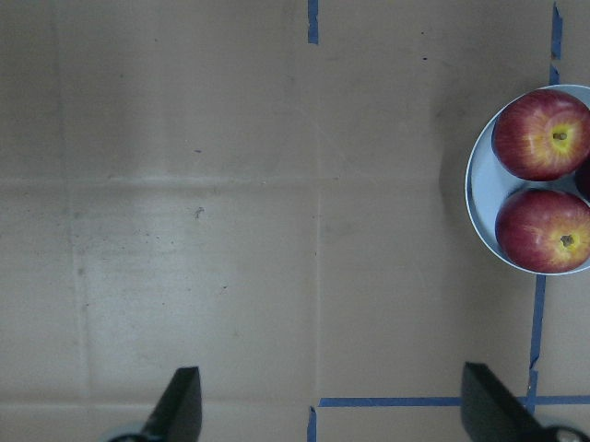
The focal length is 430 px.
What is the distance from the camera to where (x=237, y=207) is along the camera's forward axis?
43.1cm

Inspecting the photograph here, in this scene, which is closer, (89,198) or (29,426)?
(89,198)

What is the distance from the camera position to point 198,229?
0.43 meters

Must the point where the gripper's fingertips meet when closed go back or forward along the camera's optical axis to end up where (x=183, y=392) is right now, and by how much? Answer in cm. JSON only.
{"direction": "back", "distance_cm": 3.4}

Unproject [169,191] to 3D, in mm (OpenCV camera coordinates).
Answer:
(-132, -26, 429)

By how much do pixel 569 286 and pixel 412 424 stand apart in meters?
0.22

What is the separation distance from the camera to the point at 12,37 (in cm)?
41.0

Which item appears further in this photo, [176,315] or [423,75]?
[176,315]

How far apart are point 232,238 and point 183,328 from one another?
0.11m

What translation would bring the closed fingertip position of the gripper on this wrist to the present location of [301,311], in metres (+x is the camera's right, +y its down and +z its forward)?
(-0.009, 0.038, 0.284)

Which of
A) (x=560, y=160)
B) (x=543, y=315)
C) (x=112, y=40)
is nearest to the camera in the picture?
(x=560, y=160)

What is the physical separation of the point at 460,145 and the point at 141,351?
39.1cm

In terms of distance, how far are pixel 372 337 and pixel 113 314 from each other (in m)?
0.27

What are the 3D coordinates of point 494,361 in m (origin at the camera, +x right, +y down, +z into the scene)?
(0.206, 0.152, 0.451)

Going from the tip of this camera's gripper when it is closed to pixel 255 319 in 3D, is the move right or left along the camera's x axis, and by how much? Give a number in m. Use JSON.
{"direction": "left", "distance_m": 0.058}

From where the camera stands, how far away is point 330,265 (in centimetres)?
43.8

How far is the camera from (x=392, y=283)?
440mm

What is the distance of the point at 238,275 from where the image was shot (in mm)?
439

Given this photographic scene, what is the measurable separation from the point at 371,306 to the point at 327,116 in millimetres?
199

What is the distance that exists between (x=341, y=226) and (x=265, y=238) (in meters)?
0.08

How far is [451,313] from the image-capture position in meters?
0.44

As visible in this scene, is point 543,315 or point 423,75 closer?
point 423,75

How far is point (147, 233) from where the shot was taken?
0.43 meters

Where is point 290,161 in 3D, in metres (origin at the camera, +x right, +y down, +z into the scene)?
(-0.010, -0.057, 0.425)

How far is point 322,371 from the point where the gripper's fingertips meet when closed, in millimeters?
310

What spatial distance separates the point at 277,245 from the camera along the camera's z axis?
436 mm

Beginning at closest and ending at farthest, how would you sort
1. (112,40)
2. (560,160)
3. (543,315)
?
(560,160) → (112,40) → (543,315)
